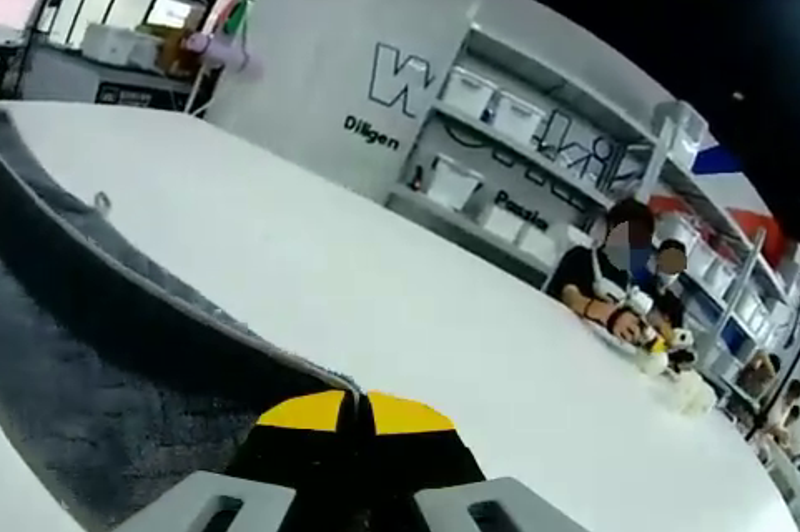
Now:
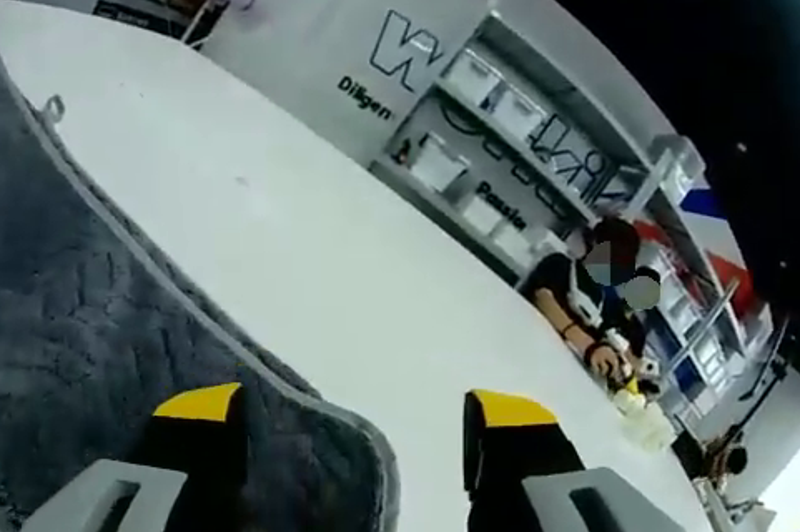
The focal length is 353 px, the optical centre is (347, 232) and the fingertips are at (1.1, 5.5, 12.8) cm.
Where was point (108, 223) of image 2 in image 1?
[168, 292]
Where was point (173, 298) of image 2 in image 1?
[239, 339]
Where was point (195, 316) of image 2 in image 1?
[263, 350]
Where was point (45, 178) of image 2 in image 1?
[109, 269]
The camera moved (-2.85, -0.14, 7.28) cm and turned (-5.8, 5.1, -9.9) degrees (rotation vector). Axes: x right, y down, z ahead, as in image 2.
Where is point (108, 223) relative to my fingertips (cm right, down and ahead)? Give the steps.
In image 1: (168, 292)
Lens distortion: too large to triangulate
Depth by eye ~ 17.6 cm
Right of the camera ~ -14.2 cm
Down from the camera ~ -0.5 cm
From the fingertips = (right, down, depth) - fingertips = (-14.2, -0.5, 17.6) - (1.1, 5.5, 12.8) = (-15.3, -6.0, 4.8) cm
Between the fingers? no
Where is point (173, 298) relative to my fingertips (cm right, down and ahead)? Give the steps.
In image 1: (239, 339)
Lens distortion: too large to triangulate
Depth by eye ~ 16.9 cm
Right of the camera ~ -9.2 cm
Down from the camera ~ 3.5 cm
From the fingertips = (right, down, depth) - fingertips = (-9.2, 3.5, 16.9) - (1.1, 5.5, 12.8) = (-10.3, -2.0, 4.1) cm
Between the fingers? no
